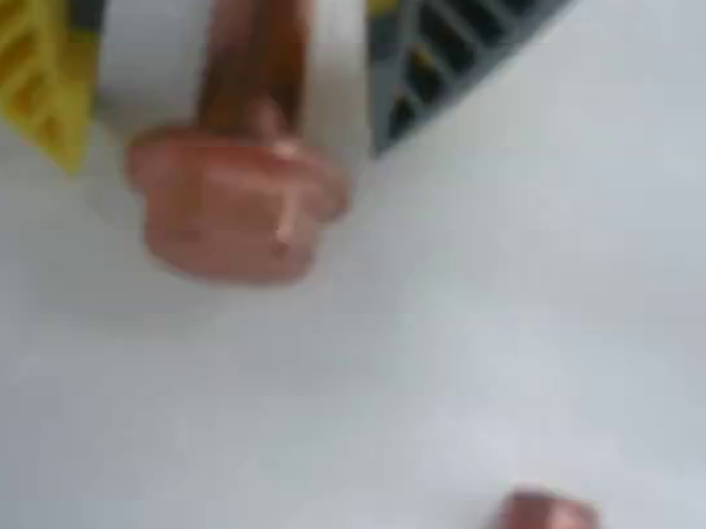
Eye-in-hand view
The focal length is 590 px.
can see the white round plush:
no
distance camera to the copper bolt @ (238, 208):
101 millimeters
